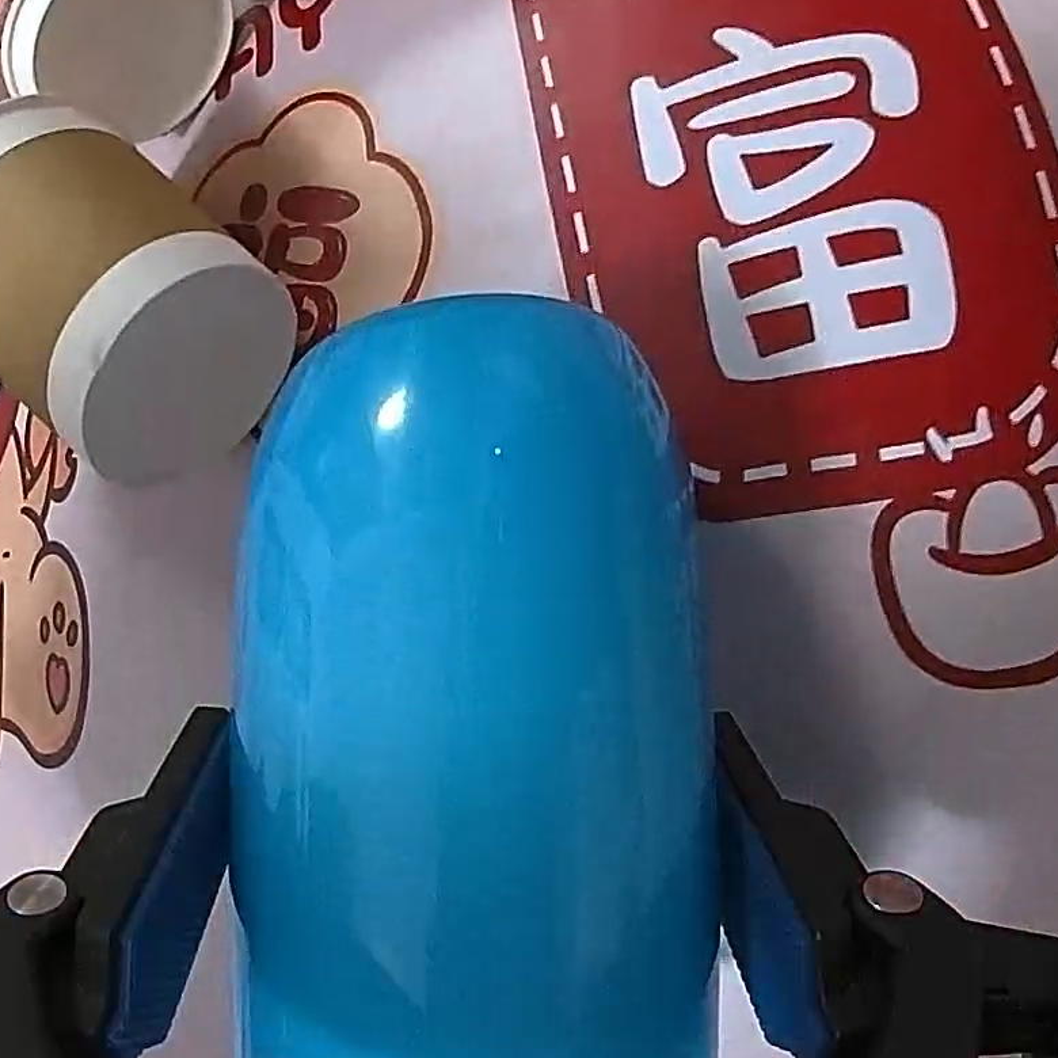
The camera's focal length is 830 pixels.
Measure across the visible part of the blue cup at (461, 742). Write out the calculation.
Real span ≈ 5.7 cm
Opposite edges: (237, 749), (710, 735)
Span in the image = √((710 − 237)² + (749 − 735)²) = 473 px
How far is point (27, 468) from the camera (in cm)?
23.5
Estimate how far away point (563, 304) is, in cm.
9.9
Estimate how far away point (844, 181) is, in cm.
12.2
